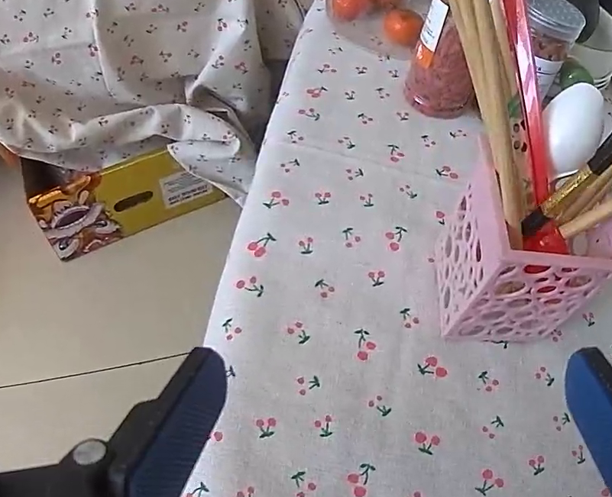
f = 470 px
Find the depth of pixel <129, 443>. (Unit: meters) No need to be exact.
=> 0.08 meters
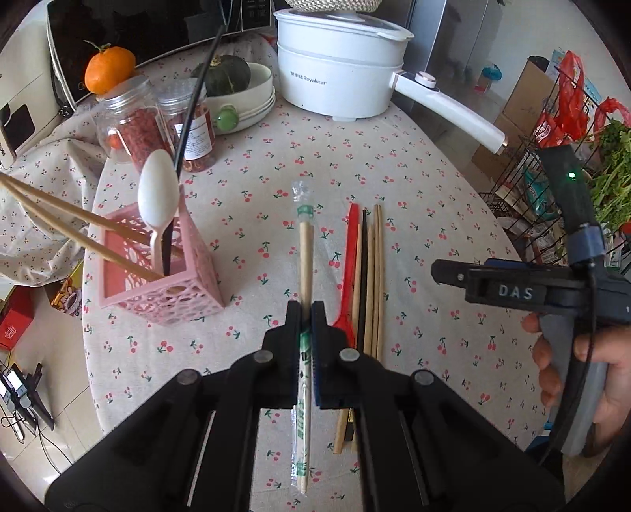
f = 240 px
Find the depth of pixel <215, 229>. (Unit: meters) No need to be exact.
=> 0.26 meters
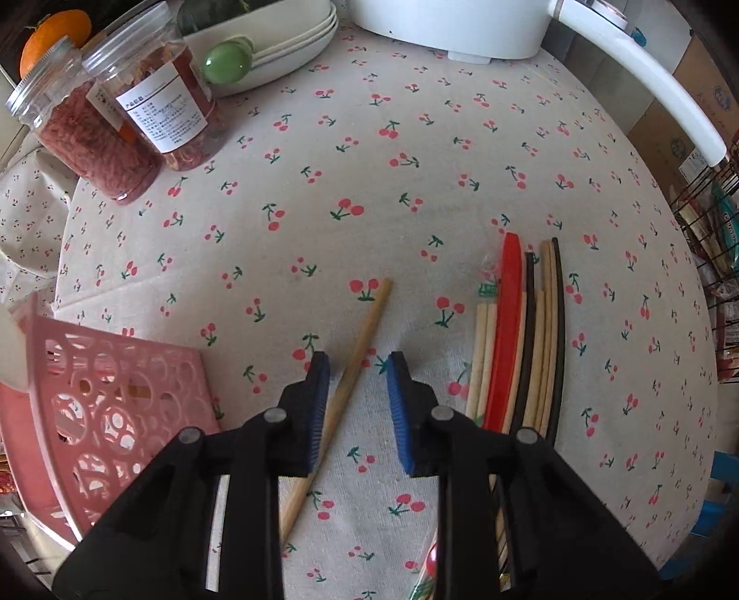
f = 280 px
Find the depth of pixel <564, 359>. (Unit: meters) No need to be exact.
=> 0.11 meters
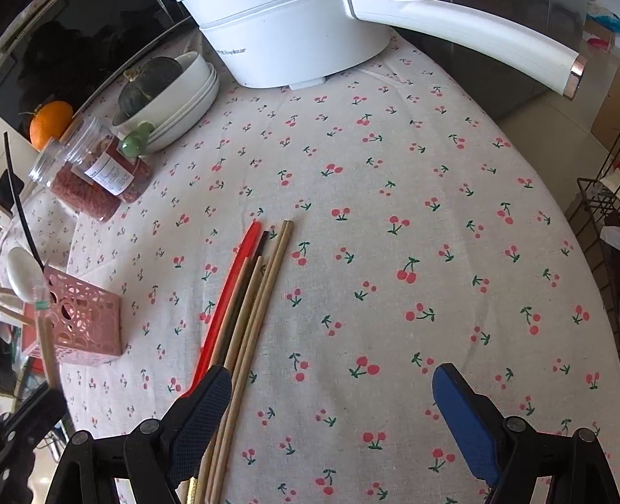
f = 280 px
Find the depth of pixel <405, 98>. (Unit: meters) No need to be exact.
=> 0.24 meters
